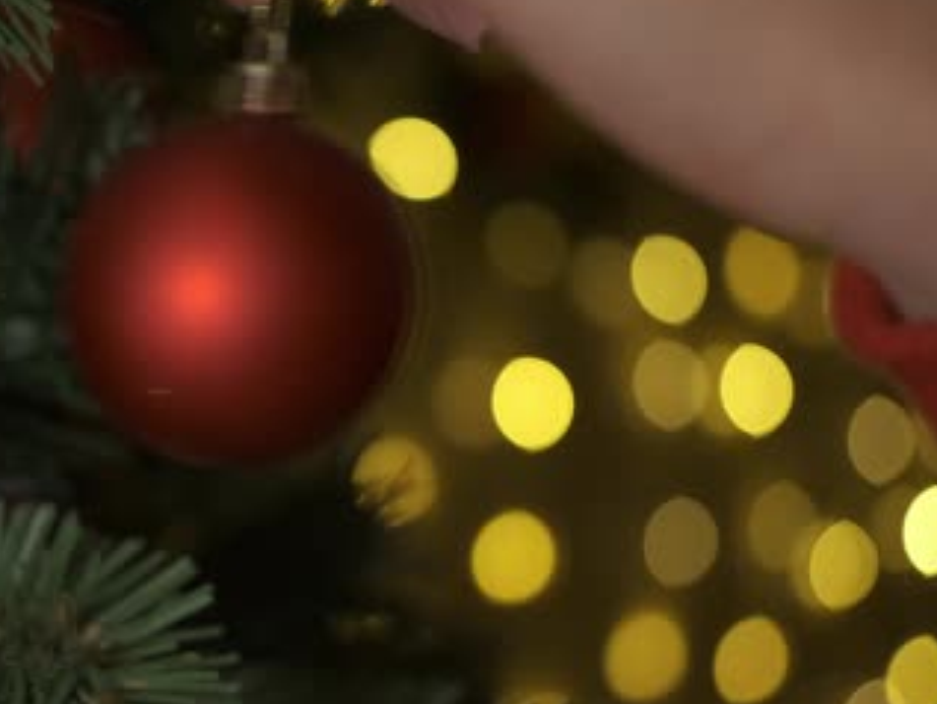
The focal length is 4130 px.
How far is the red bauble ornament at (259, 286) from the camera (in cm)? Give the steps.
Edges: (65, 282), (412, 282)
Real size ≈ 5.9 cm
Apparent size = 412 - 65 = 347 px
Depth = focal length · real size / apparent size = 4130 · 5.9 / 347 = 70.2 cm
